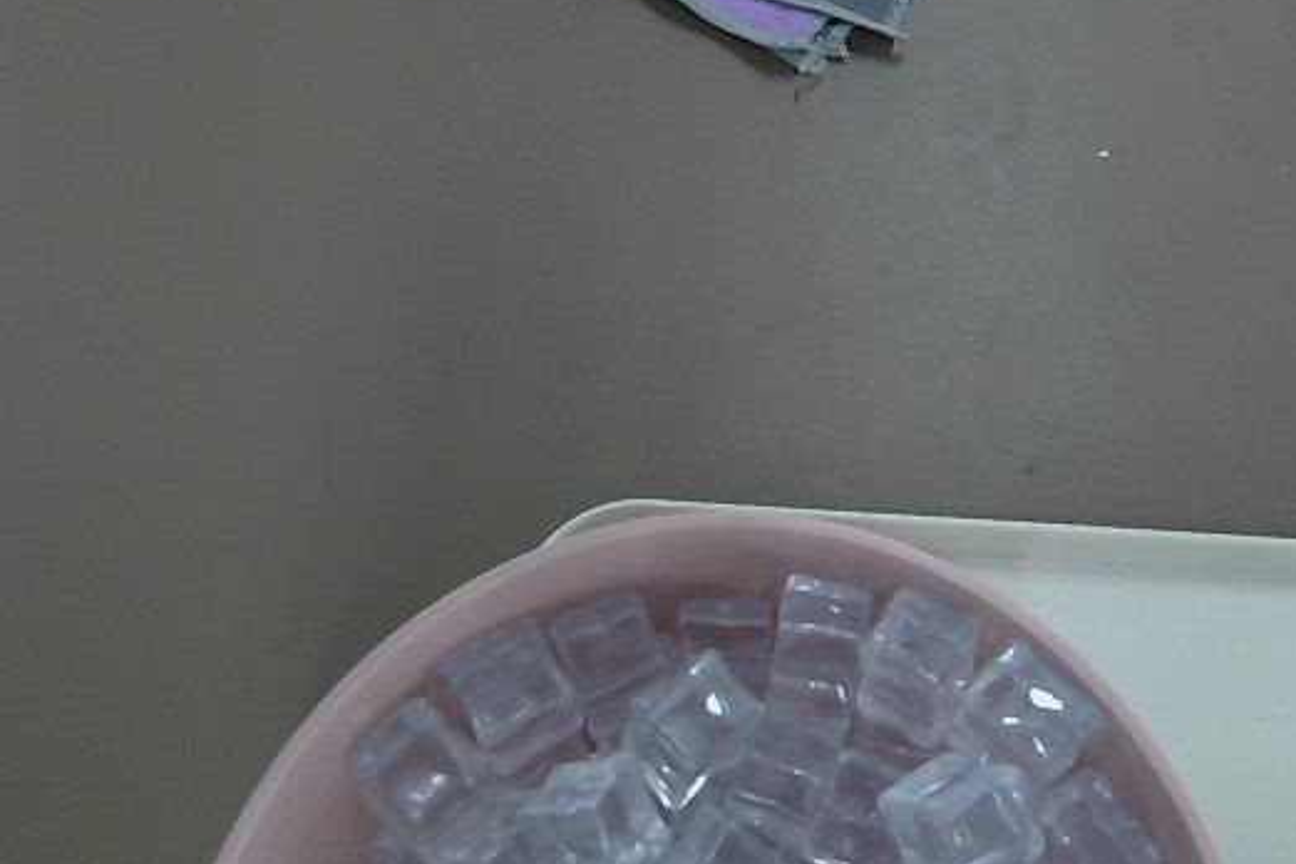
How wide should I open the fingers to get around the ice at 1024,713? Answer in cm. 2.6 centimetres
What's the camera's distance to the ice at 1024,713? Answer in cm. 23.6 centimetres
